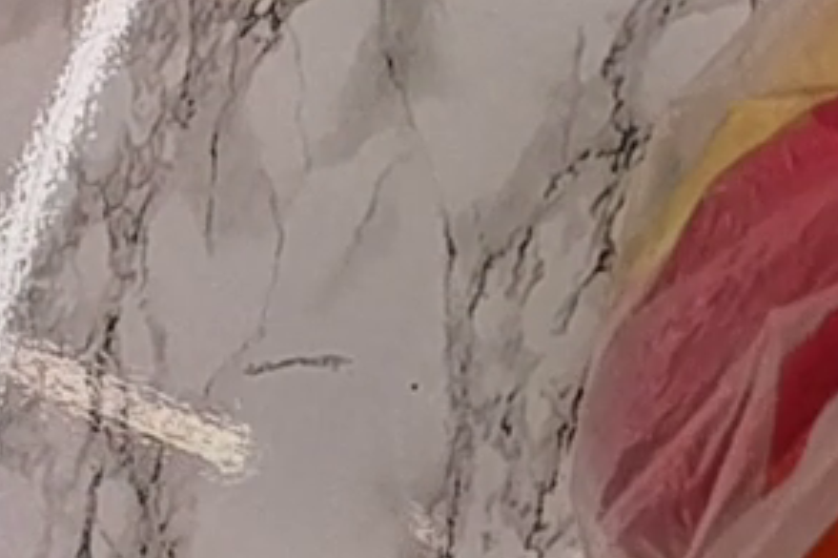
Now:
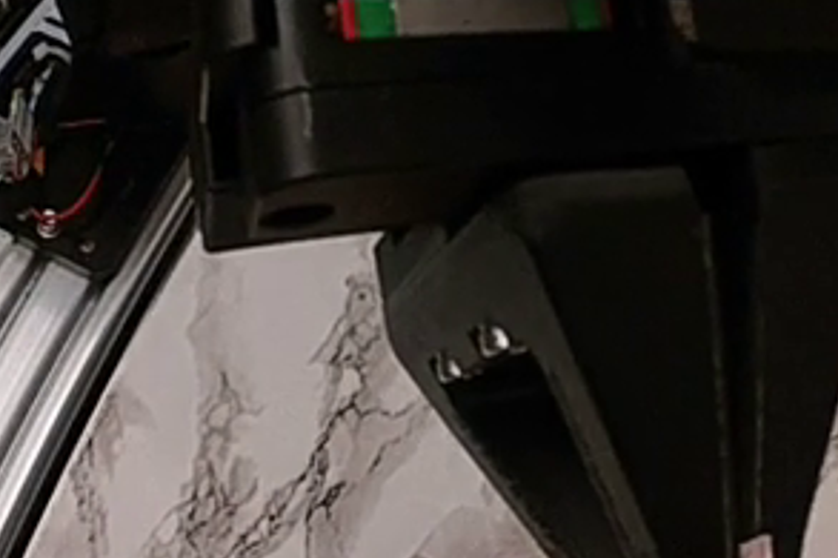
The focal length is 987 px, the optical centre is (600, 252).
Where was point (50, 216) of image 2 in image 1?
out of view
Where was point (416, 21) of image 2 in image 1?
out of view
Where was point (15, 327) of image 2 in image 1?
out of view
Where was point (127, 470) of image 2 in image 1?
out of view
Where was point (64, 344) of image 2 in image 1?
out of view
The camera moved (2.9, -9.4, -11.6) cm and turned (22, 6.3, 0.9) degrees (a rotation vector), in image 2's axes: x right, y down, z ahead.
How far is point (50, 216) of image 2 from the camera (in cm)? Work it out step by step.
In image 1: out of view, so can't triangulate
Depth ≈ 38.4 cm
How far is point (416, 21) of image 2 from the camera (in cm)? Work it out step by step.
In image 1: out of view, so can't triangulate
Depth ≈ 9.2 cm
